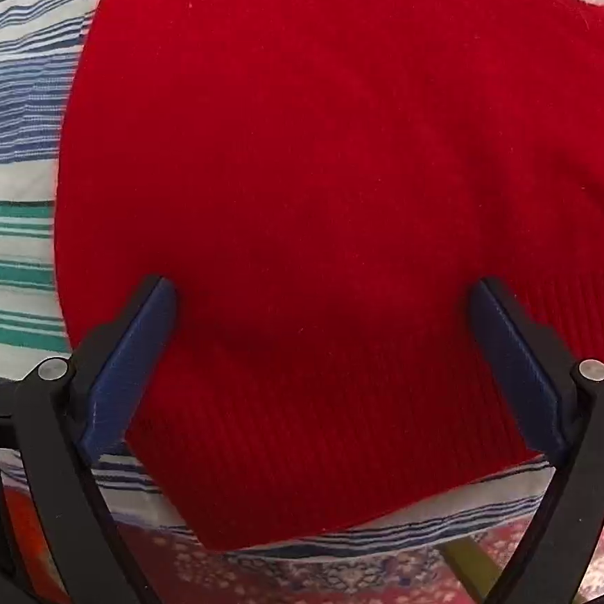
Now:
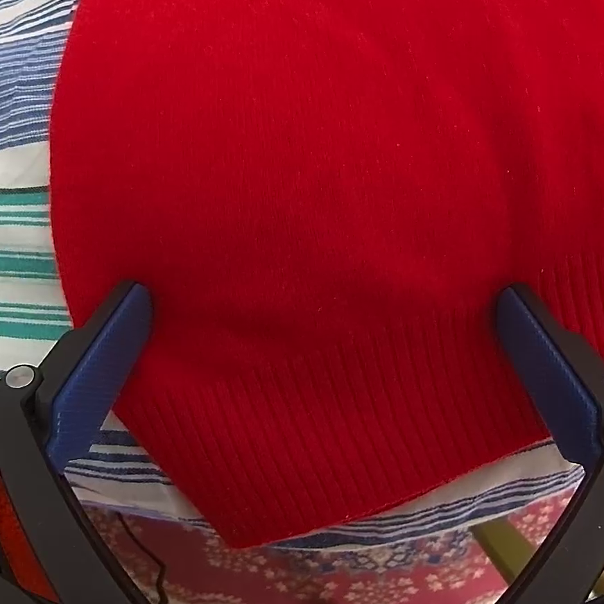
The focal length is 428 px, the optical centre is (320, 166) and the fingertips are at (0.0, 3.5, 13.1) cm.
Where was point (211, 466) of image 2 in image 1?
[197, 473]
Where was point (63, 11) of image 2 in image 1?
[72, 34]
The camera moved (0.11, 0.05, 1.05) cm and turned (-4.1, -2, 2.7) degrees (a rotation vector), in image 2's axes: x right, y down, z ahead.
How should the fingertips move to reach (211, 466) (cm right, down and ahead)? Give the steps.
Same point in image 1: (197, 473)
Lens distortion: too large to triangulate
Estimated depth: about 8.0 cm
Right of the camera: about -2.6 cm
Down from the camera: about 7.0 cm
Offset = (right, down, depth) - fingertips = (-2.6, 7.0, 8.0) - (0.0, 3.5, 13.1) = (-2.6, 3.5, -5.1) cm
Between the fingers? no
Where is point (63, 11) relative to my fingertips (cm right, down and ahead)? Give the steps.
Same point in image 1: (72, 34)
Lens distortion: too large to triangulate
Estimated depth: about 14.6 cm
Right of the camera: about -10.7 cm
Down from the camera: about -6.4 cm
Offset = (right, down, depth) - fingertips = (-10.7, -6.4, 14.6) - (0.0, 3.5, 13.1) = (-10.7, -9.9, 1.5) cm
Between the fingers? no
